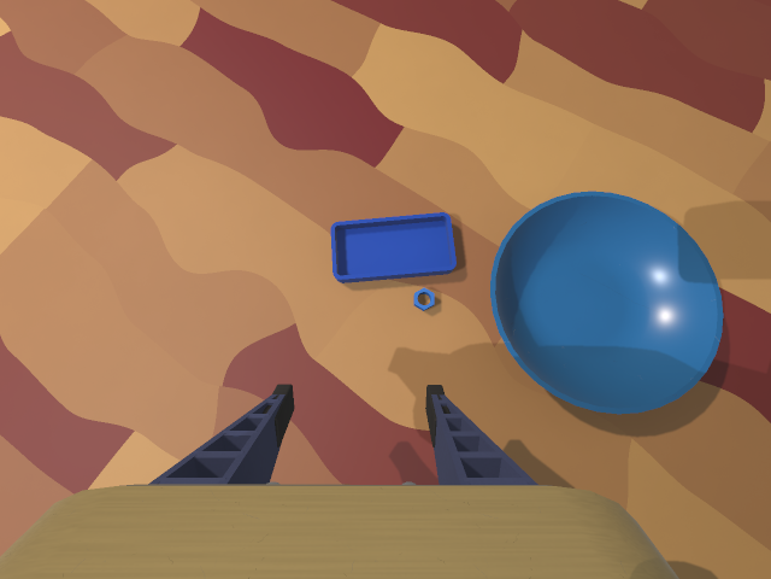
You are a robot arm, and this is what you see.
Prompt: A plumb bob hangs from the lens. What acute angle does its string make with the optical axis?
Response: approximately 12 degrees

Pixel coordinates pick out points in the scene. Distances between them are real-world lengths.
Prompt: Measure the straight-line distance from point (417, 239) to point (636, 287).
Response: approximately 14.5 centimeters

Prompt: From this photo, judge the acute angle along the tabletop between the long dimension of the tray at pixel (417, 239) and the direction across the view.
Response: approximately 5 degrees

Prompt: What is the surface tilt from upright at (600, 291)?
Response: approximately 90 degrees

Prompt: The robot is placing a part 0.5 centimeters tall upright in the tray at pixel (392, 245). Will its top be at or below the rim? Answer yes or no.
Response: yes

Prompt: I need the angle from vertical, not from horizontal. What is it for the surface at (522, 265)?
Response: approximately 53 degrees

